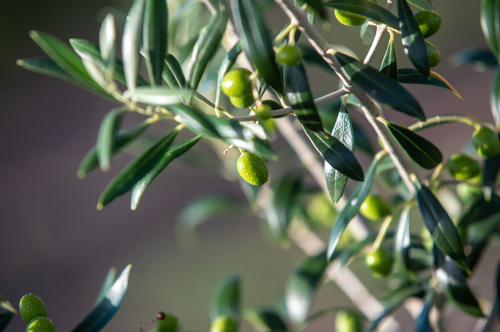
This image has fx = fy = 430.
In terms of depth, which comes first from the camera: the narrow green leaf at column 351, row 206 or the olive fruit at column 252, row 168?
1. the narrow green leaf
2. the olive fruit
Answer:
2
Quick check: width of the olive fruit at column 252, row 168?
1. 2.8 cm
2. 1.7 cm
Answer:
2
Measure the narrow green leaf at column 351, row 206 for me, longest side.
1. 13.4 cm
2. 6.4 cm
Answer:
2
